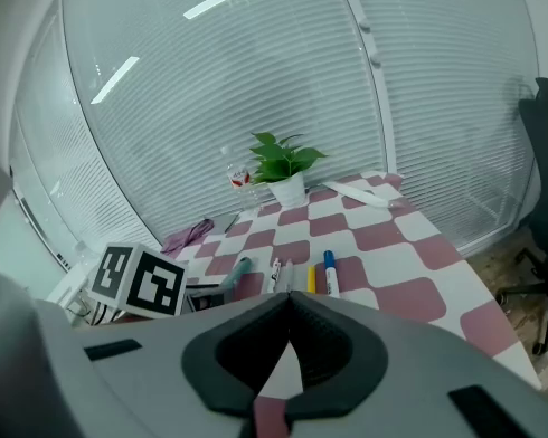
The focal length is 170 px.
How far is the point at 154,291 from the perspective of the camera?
0.143 meters

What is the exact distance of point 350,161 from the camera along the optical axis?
51.3 centimetres

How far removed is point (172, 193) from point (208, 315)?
2.414ft

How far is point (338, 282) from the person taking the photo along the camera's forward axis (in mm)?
244

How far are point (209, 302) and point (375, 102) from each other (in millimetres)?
639

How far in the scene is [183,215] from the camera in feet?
2.392

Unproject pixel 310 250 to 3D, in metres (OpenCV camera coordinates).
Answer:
(0.071, 0.063, 0.325)

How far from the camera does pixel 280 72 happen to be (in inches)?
15.39

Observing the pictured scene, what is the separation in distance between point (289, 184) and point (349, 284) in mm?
289

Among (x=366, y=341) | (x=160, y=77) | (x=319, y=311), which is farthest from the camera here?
(x=160, y=77)

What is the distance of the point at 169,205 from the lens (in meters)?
0.709

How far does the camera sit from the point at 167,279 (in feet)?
0.518

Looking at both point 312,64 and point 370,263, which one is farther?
point 312,64

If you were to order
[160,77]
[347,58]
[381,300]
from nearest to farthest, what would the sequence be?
[381,300] → [347,58] → [160,77]

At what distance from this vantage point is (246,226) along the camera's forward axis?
1.696 feet

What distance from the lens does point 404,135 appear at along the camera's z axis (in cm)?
42.6

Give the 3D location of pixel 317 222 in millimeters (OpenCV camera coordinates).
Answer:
(101, 10, 389)

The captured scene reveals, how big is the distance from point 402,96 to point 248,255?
25.62 inches

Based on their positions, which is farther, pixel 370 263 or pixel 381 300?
pixel 370 263

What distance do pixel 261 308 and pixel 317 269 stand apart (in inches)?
8.56

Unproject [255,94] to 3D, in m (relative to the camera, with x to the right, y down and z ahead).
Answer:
(-0.063, -0.374, 0.436)

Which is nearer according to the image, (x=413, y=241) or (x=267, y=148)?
(x=413, y=241)

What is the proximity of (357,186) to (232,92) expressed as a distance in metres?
0.478
